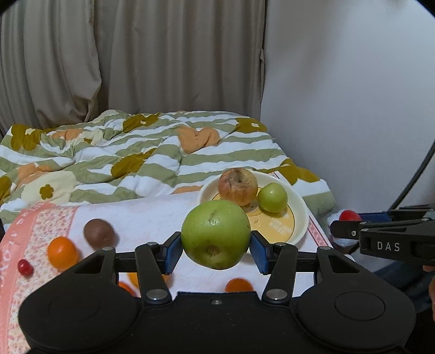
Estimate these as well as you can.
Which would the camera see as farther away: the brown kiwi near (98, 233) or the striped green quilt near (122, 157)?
striped green quilt
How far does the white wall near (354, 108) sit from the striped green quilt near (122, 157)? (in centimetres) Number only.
98.4
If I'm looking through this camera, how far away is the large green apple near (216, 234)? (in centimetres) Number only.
12.4
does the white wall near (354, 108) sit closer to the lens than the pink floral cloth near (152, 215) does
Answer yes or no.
no
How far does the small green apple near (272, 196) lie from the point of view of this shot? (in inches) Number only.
13.9
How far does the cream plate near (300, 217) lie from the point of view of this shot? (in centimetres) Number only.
34.9
